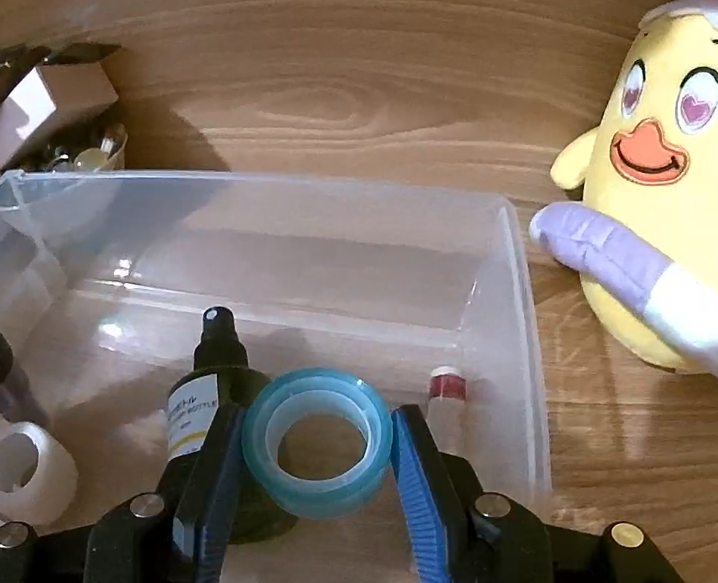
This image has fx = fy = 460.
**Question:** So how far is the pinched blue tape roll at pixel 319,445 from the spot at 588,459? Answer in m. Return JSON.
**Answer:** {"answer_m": 0.116}

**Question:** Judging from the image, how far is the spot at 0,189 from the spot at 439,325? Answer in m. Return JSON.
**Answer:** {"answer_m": 0.242}

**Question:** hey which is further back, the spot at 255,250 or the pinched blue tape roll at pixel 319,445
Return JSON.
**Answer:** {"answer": "spot at 255,250"}

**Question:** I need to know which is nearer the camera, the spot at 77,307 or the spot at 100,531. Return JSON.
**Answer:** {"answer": "spot at 100,531"}

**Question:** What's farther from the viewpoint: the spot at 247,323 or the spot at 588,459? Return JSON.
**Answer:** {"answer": "spot at 247,323"}

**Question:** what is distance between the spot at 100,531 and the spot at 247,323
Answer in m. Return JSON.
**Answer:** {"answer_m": 0.163}

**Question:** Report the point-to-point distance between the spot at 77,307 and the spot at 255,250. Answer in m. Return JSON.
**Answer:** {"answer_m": 0.118}

